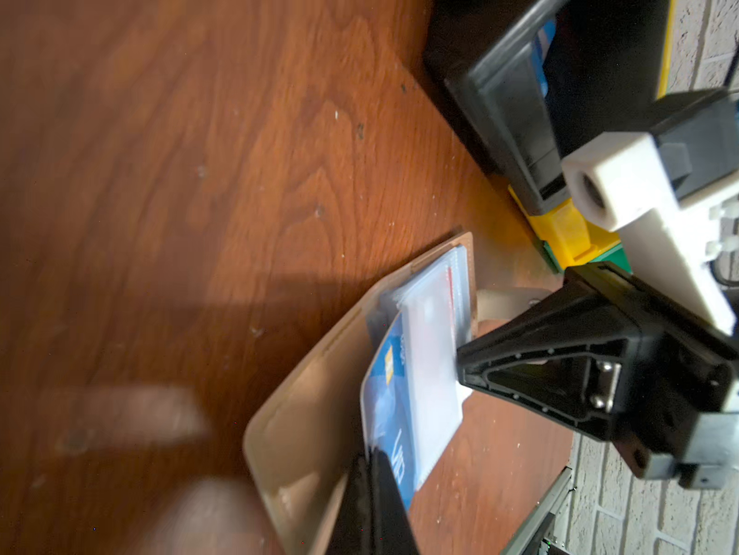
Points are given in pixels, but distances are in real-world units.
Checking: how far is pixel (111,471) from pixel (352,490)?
57 millimetres
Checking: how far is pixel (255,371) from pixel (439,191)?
124 millimetres
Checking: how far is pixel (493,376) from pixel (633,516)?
746 millimetres
